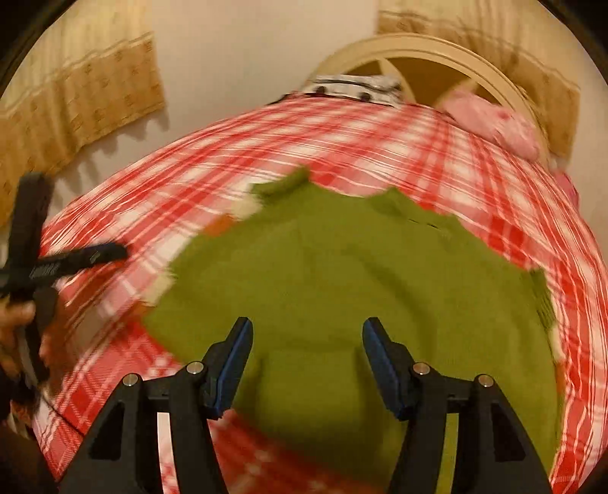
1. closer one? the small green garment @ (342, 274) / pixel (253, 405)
Pixel (253, 405).
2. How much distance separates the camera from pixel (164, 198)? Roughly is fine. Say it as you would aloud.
Three hundred sixty-two millimetres.
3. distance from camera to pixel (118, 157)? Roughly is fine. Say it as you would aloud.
One thousand three millimetres.
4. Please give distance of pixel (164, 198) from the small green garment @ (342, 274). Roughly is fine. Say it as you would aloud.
Three hundred fifty-five millimetres.
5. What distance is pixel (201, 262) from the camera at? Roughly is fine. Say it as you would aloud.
Two hundred seventeen millimetres.
